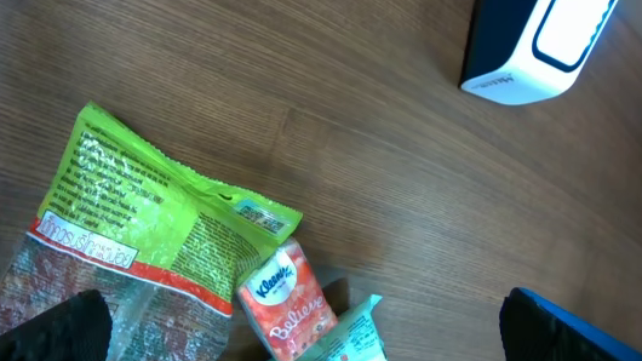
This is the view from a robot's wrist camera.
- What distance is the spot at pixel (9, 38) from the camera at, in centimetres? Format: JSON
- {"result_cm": 19.6}
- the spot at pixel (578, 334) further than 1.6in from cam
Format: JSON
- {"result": true}
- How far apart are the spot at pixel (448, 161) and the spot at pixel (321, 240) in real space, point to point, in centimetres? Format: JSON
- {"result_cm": 14.8}
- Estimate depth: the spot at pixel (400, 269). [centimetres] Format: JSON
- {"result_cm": 35.4}
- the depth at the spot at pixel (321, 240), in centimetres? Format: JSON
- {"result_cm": 30.8}
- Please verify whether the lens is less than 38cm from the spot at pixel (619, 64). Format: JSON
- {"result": false}
